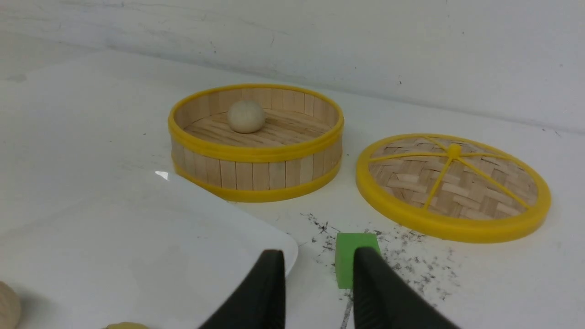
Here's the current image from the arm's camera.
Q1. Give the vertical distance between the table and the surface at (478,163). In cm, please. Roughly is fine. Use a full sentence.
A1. Measured up from the table, the surface at (478,163) is at 4 centimetres.

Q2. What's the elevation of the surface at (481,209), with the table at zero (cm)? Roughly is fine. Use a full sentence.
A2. Measured up from the table, the surface at (481,209) is at 2 centimetres.

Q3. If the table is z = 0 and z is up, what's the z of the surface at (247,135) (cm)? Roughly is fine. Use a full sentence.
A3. Measured up from the table, the surface at (247,135) is at 3 centimetres.

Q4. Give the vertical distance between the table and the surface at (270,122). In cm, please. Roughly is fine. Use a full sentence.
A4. The surface at (270,122) is 3 centimetres above the table.

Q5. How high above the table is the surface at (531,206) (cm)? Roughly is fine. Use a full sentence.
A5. The surface at (531,206) is 2 centimetres above the table.

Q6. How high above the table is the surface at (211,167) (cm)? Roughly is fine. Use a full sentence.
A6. The surface at (211,167) is 4 centimetres above the table.

